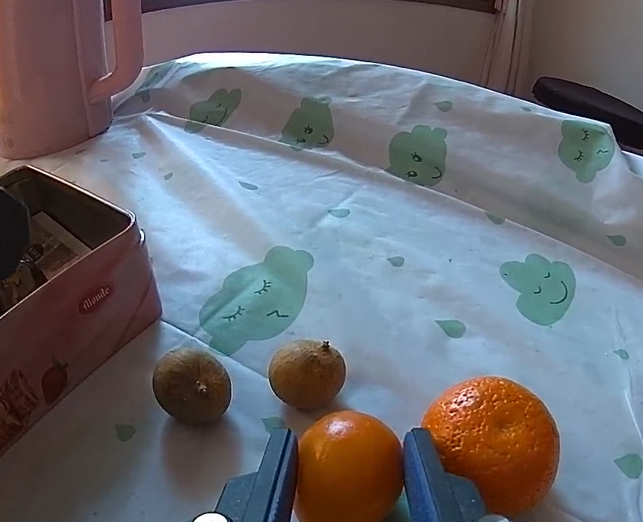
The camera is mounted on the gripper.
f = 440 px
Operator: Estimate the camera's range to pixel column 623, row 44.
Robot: About 63.7 inches
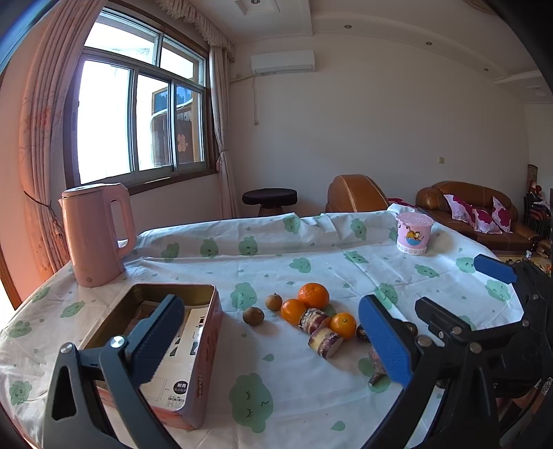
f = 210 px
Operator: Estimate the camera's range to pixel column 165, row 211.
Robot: About 60.0 inches
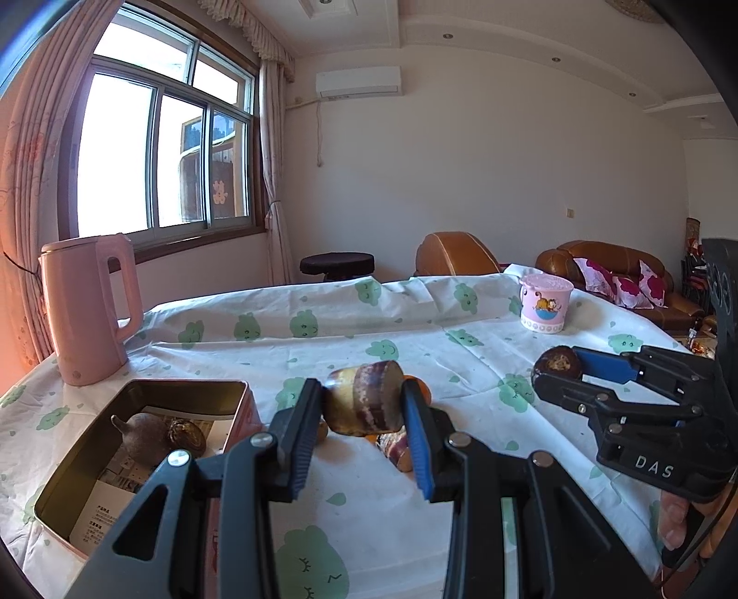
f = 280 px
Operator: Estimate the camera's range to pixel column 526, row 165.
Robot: About 80.4 inches
